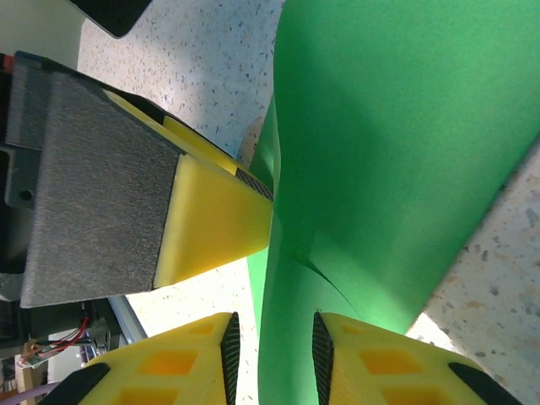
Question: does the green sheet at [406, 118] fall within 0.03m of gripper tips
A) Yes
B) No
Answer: B

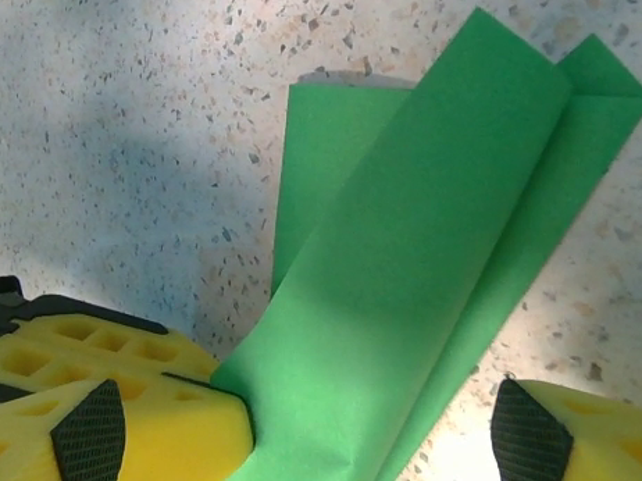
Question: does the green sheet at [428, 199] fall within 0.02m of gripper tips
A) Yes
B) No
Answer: B

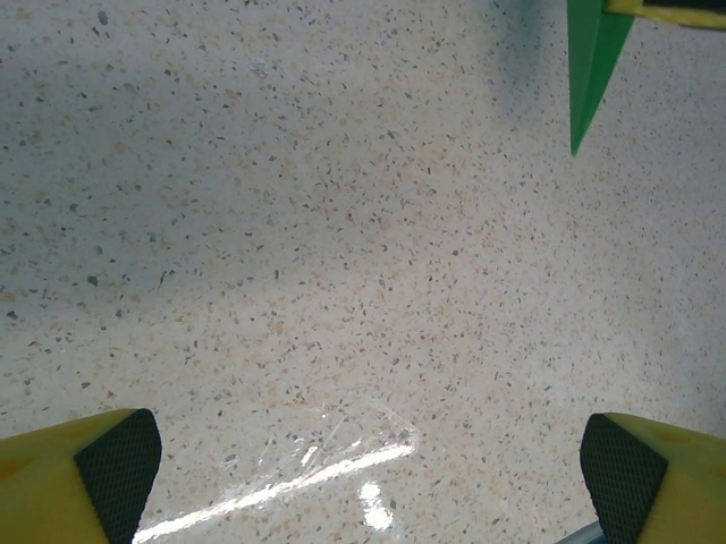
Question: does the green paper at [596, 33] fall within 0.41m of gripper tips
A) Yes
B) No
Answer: A

